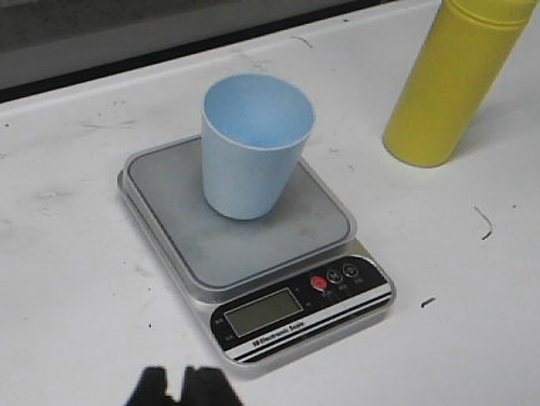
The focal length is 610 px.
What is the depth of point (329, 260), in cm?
46.0
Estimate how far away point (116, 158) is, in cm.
53.7
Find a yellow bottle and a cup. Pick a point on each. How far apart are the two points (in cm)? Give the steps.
Yellow bottle: pixel (472, 36), depth ≈ 45.6 cm
Cup: pixel (258, 118), depth ≈ 44.2 cm
Difference across the image ≈ 17.1 cm
Depth difference = 45.6 - 44.2 = 1.4 cm
Distance = √(difference across the image² + depth difference²) = √(17.1² + 1.4²) = 17.2 cm
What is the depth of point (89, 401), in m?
0.400
